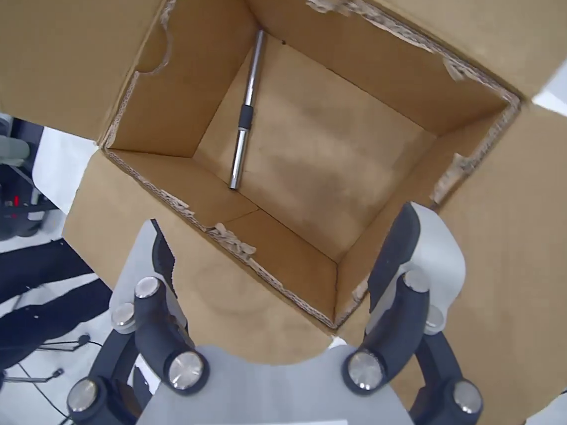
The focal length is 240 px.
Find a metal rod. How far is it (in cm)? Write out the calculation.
Position in the image: (246, 114)
Edge pixels: (235, 189), (259, 30)
Size in pixels = sqrt((259 - 235)**2 + (189 - 30)**2) = 161 px
Real size ~ 23.7 cm
Depth = focal length * real size / size in pixels = 240 * 23.7 / 161 = 35.3 cm
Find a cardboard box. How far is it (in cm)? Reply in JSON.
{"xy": [410, 52], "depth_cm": 18.6}
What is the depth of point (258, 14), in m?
0.301
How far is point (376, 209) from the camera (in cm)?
33.8
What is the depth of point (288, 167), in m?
0.362
